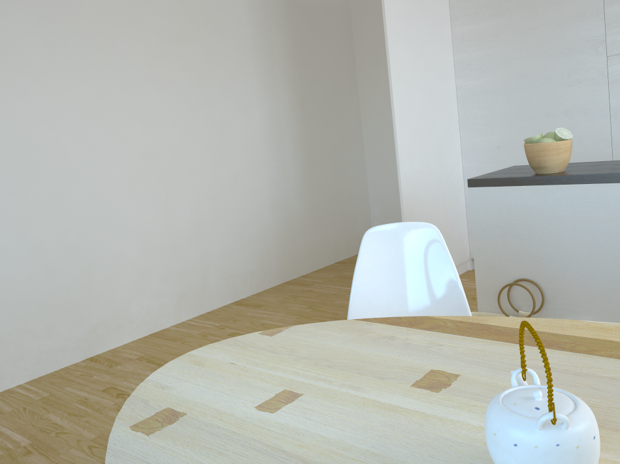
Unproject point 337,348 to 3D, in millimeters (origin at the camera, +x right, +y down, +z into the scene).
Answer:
(64, 275, 1384)

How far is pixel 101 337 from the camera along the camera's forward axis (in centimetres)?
376

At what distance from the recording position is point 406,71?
397 centimetres

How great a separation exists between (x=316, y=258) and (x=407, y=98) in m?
1.94

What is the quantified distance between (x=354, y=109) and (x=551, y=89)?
7.05 feet

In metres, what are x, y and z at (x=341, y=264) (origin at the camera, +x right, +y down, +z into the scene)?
(0.30, 0.31, 5.52)

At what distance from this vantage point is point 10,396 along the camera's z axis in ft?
10.6

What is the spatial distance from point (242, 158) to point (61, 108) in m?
1.52

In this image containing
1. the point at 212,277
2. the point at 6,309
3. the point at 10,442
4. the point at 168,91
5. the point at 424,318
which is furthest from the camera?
the point at 212,277

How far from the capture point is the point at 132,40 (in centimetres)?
384

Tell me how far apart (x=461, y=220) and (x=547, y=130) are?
951 mm

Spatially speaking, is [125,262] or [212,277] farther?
[212,277]

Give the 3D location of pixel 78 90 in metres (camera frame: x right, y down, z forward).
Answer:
(-1.45, -0.89, 3.57)

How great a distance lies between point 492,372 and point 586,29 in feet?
11.6

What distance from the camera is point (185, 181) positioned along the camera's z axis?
423 centimetres

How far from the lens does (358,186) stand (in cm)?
589

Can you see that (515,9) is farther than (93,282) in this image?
Yes

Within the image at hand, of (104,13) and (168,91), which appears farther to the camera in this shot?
(168,91)

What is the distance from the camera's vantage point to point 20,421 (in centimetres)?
289

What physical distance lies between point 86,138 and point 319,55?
254 centimetres

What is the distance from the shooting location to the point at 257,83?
476cm

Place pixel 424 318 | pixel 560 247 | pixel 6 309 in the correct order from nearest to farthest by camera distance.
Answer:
pixel 424 318 < pixel 560 247 < pixel 6 309

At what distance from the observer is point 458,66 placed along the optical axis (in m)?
4.50
